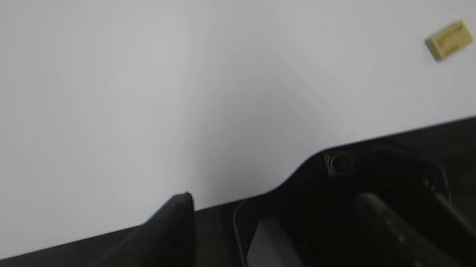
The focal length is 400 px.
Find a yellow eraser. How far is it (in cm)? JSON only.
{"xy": [451, 39], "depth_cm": 33.0}
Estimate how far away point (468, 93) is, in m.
0.340
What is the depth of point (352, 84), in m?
0.327
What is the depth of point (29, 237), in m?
0.292
